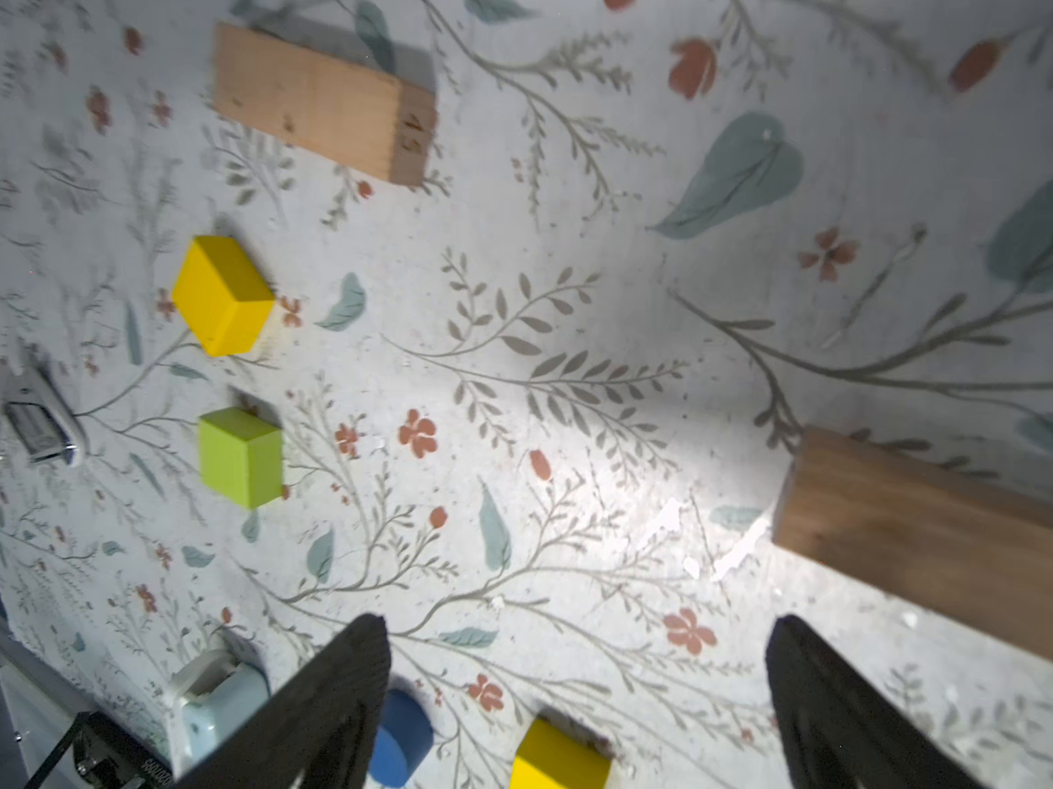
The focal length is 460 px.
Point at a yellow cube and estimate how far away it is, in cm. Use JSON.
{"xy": [221, 290], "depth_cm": 16.2}
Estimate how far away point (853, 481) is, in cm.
9.4
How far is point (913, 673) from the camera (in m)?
0.111
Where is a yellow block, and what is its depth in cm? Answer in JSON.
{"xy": [555, 766], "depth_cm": 15.0}
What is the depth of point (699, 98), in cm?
10.3
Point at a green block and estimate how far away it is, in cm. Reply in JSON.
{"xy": [239, 442], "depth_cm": 17.7}
